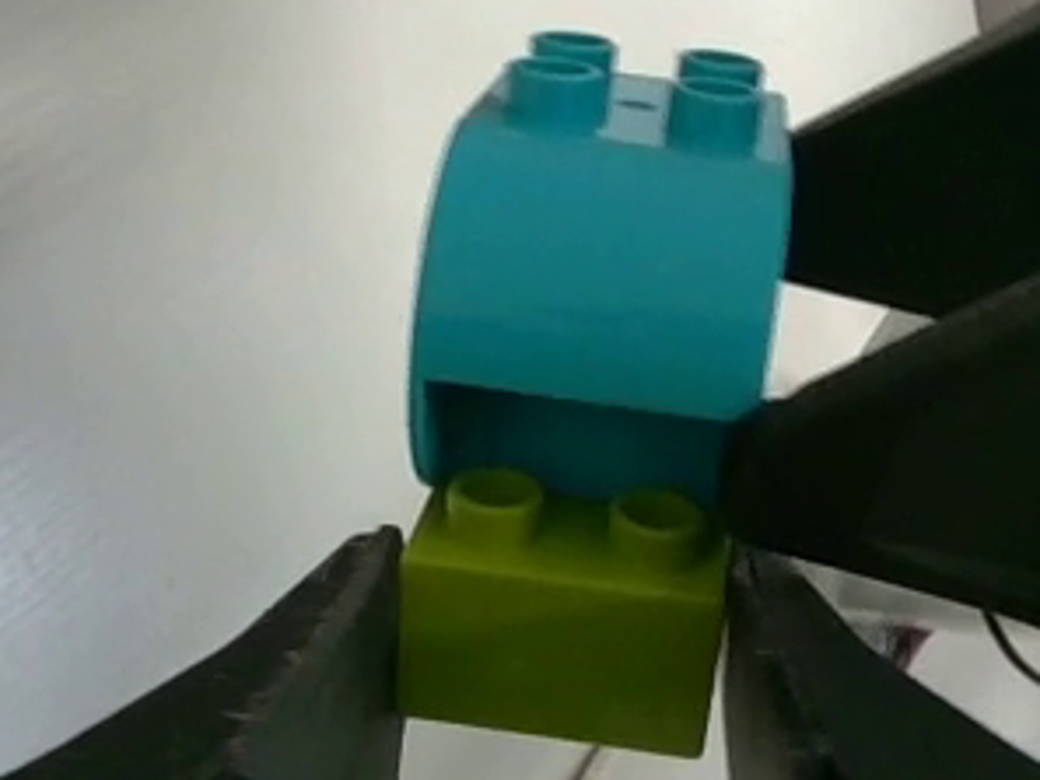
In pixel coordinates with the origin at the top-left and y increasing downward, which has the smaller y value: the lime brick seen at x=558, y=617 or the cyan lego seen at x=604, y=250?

the cyan lego

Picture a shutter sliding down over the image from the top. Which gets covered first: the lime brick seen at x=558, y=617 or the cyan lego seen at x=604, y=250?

the cyan lego

